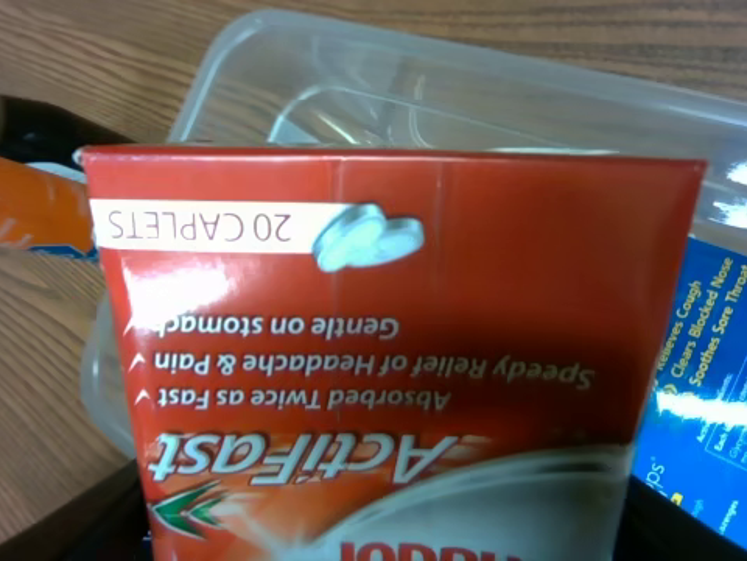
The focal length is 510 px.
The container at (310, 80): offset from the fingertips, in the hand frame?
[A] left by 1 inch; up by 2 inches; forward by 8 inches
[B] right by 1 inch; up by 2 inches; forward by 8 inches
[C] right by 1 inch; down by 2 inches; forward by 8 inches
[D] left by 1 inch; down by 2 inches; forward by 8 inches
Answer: A
